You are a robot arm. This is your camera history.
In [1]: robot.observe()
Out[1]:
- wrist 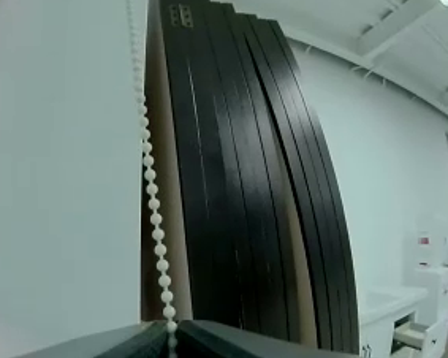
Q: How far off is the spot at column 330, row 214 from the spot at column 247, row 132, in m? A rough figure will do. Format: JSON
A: {"value_m": 0.25}
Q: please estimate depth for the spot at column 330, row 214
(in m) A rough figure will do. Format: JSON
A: {"value_m": 0.51}
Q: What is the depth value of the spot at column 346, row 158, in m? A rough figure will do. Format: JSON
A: {"value_m": 1.85}
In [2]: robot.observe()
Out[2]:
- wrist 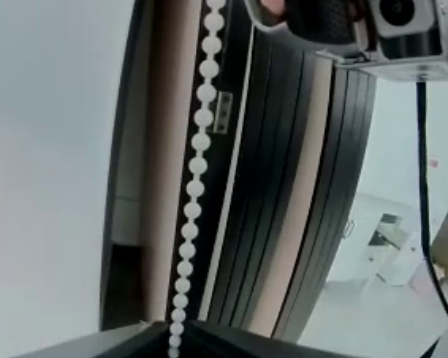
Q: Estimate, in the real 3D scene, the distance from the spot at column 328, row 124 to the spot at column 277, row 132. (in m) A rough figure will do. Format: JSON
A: {"value_m": 0.12}
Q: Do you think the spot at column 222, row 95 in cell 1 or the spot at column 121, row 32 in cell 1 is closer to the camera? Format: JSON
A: {"value": "spot at column 121, row 32 in cell 1"}
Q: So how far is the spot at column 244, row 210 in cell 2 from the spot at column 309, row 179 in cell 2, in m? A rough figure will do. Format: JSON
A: {"value_m": 0.15}
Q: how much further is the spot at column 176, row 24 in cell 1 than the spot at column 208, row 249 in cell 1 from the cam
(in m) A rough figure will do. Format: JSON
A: {"value_m": 0.06}
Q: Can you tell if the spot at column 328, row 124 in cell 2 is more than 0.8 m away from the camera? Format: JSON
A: {"value": false}
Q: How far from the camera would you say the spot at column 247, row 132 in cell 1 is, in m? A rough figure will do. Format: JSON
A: {"value_m": 0.47}
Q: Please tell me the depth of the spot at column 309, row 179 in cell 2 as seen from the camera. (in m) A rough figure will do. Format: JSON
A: {"value_m": 0.51}
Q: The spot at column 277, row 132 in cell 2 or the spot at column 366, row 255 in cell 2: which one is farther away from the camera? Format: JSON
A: {"value": "spot at column 366, row 255 in cell 2"}
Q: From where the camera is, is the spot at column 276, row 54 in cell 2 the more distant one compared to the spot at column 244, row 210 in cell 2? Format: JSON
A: {"value": false}
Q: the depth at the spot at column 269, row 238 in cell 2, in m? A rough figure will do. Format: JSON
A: {"value_m": 0.52}
